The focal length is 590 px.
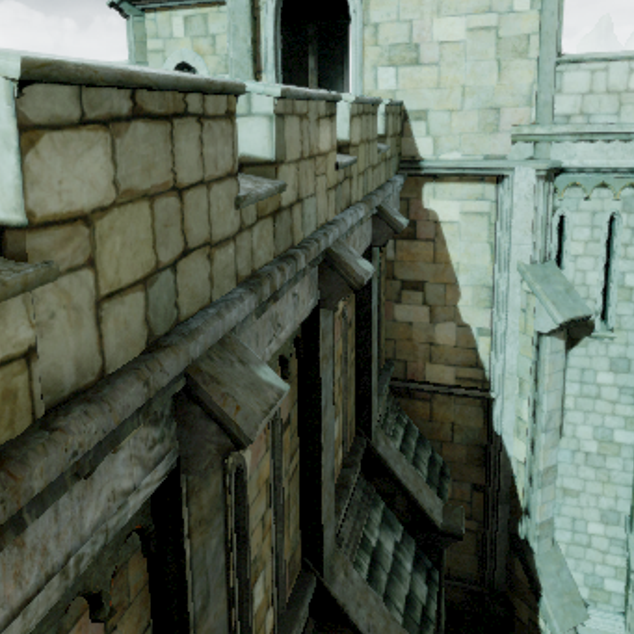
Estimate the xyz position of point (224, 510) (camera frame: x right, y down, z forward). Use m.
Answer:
(-0.67, 1.32, 4.41)

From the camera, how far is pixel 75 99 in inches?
93.1

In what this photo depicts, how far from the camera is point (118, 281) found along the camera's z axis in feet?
9.33

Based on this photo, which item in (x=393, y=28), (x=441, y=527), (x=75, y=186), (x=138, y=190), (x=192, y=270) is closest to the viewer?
(x=75, y=186)

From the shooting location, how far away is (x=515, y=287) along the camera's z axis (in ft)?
40.4

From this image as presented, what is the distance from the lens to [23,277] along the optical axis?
219 centimetres

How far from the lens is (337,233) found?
658 cm

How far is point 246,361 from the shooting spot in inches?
152

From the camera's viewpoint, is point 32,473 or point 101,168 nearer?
point 32,473

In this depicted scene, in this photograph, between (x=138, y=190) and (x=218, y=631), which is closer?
(x=138, y=190)

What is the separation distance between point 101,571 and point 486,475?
11.9 m

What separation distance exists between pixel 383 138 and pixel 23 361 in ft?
29.8

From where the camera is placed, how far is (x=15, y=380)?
7.57 ft

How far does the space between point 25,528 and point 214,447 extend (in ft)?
4.46

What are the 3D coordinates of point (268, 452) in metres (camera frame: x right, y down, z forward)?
(-0.50, 1.28, 6.09)

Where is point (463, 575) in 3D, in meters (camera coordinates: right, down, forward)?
(3.31, 5.81, 15.16)

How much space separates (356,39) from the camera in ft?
38.5

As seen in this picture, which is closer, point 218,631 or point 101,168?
point 101,168

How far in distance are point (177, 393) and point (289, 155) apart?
2.60 m

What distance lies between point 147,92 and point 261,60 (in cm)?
1052

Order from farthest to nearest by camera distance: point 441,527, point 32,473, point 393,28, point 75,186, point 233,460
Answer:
point 393,28 > point 441,527 > point 233,460 > point 75,186 > point 32,473

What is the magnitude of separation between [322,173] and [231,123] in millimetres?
2553

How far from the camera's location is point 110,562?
3431 mm
